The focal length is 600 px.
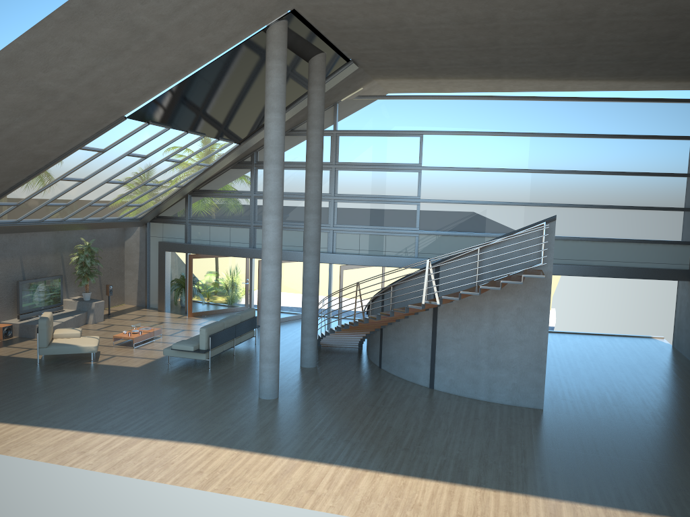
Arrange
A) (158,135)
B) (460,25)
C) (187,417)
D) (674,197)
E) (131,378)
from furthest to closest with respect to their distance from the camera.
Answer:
(674,197) > (158,135) > (131,378) > (460,25) > (187,417)

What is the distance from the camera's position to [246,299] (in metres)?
20.1

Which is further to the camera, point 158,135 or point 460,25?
point 158,135

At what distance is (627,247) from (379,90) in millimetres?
8212

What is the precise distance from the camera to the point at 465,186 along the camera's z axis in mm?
16348

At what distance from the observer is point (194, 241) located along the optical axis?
18.9 m

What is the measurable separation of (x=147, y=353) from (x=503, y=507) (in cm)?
949

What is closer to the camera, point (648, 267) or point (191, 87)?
point (191, 87)

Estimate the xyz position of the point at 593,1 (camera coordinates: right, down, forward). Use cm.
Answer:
(403, -417, 969)

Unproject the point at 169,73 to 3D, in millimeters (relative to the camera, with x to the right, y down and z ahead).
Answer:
(-3149, -3318, 10721)

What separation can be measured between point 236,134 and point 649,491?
11.9 metres

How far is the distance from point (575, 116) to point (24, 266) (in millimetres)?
15339

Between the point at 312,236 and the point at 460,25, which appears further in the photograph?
the point at 312,236

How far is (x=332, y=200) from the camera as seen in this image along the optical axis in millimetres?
17103

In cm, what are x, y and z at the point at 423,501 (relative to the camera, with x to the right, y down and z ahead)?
(100, 308, 759)

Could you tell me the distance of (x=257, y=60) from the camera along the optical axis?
11.8 meters

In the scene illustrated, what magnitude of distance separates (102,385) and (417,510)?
23.6 ft

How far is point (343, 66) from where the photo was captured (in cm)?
1420

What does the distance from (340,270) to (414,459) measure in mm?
8390

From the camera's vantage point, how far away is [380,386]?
40.2 feet

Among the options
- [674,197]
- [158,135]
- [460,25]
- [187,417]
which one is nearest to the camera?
[187,417]

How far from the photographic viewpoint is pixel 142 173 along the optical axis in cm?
1495

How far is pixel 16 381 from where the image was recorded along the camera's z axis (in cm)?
1180
